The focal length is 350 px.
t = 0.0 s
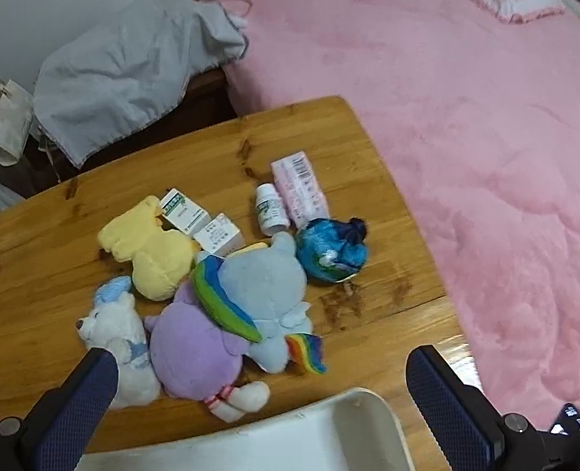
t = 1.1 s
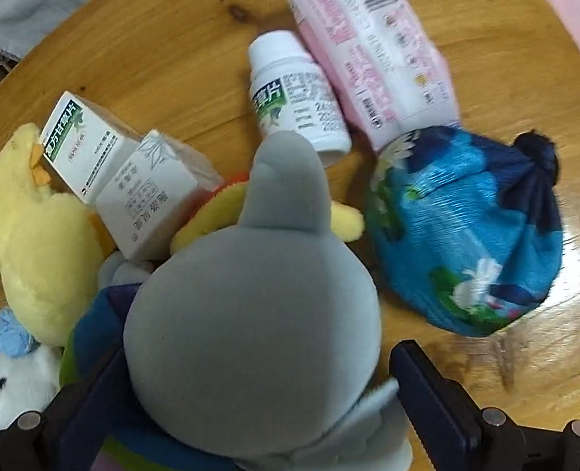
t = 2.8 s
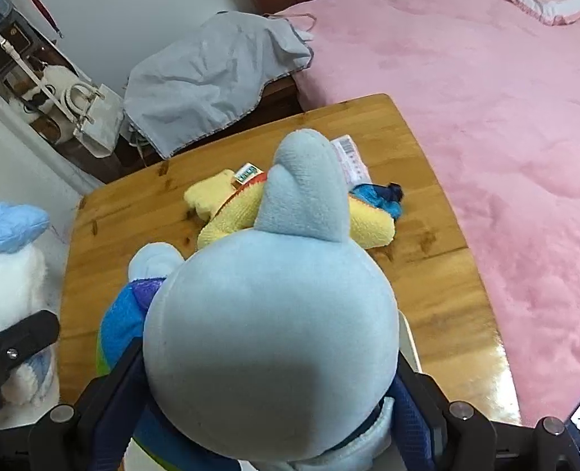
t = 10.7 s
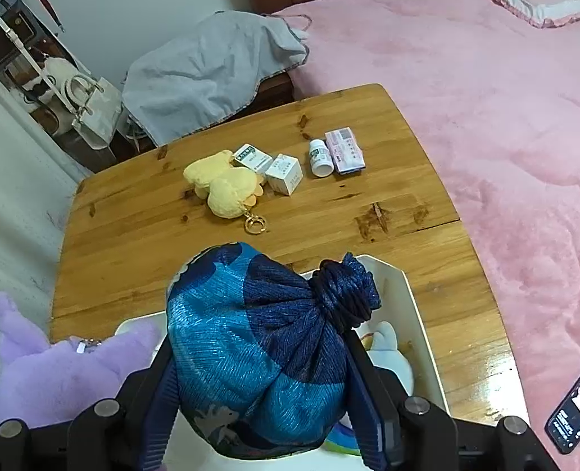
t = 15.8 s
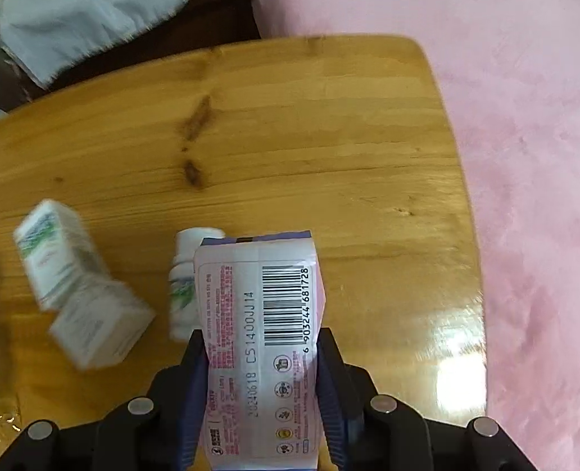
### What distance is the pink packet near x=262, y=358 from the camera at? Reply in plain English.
It's roughly 4.0 inches from the lens.

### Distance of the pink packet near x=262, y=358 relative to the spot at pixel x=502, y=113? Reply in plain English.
That's roughly 15.1 inches.

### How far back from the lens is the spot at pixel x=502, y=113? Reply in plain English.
Approximately 12.9 inches.

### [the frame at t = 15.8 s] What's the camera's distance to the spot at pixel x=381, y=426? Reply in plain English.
Its depth is about 2.7 inches.

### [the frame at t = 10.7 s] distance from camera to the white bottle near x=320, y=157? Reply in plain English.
The white bottle near x=320, y=157 sits about 18.9 inches away.

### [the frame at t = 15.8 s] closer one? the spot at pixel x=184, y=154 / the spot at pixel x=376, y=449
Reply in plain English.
It looks like the spot at pixel x=376, y=449 is nearer.

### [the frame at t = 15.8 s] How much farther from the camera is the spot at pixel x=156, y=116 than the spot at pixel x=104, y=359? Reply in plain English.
Just about 2.4 inches.

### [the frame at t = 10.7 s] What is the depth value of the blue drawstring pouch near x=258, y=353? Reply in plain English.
Approximately 3.8 inches.

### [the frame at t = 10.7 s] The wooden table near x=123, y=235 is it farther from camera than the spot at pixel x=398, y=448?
Yep

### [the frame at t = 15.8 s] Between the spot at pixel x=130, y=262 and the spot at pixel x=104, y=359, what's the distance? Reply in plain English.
It comes to 2.4 inches.

